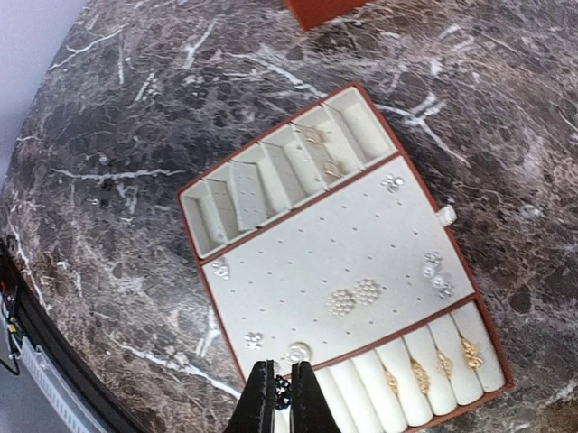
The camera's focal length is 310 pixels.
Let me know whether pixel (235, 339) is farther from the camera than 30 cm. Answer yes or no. no
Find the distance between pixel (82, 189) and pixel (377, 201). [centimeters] approx. 33.1 cm
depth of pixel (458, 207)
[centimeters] approx. 17.1 cm
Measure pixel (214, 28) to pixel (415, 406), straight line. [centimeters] approx. 36.7 cm
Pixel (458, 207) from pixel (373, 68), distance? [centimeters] approx. 11.9 cm
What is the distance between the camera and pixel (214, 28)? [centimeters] approx. 28.1 cm
